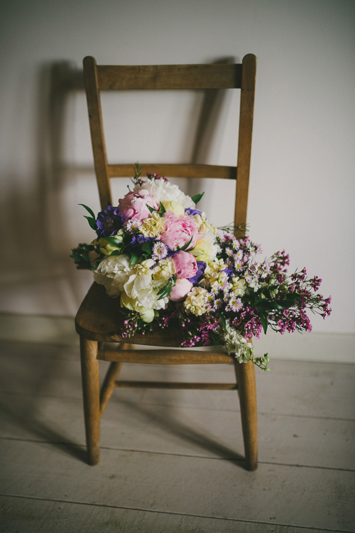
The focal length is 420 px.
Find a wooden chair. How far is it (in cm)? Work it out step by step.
Location: (104, 306)
Edges: (94, 463), (174, 66)
Apparent size = sqrt((174 - 94)**2 + (463 - 66)**2) = 405 px
True size ~ 90.9 cm
Distance = focal length * true size / apparent size = 420 * 90.9 / 405 = 94.3 cm
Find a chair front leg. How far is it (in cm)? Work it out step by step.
Location: (90, 398)
Edges: (88, 340), (94, 464)
Apparent size = sqrt((94 - 88)**2 + (464 - 340)**2) = 124 px
True size ~ 27.5 cm
Distance = focal length * true size / apparent size = 420 * 27.5 / 124 = 93.1 cm
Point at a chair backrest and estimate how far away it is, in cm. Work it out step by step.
Location: (174, 81)
Edges: (88, 102), (250, 132)
Apparent size = sqrt((250 - 88)**2 + (132 - 102)**2) = 165 px
True size ~ 37.8 cm
Distance = focal length * true size / apparent size = 420 * 37.8 / 165 = 96.2 cm
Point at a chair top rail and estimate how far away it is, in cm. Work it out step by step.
Location: (168, 76)
Edges: (97, 77), (241, 76)
Apparent size = sqrt((241 - 97)**2 + (77 - 76)**2) = 144 px
True size ~ 32.5 cm
Distance = focal length * true size / apparent size = 420 * 32.5 / 144 = 94.8 cm
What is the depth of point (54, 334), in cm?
140.1
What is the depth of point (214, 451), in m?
1.052
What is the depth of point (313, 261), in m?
1.196
